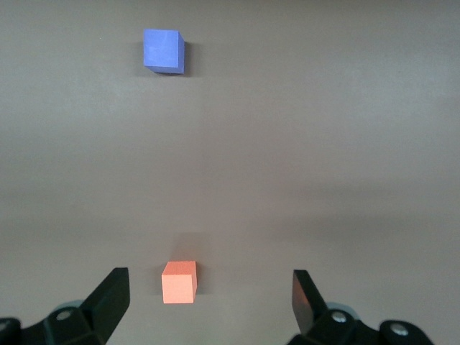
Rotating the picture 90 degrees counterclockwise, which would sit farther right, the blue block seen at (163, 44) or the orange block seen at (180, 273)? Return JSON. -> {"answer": "the orange block"}
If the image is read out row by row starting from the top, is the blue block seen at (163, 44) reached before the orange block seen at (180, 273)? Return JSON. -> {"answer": "yes"}
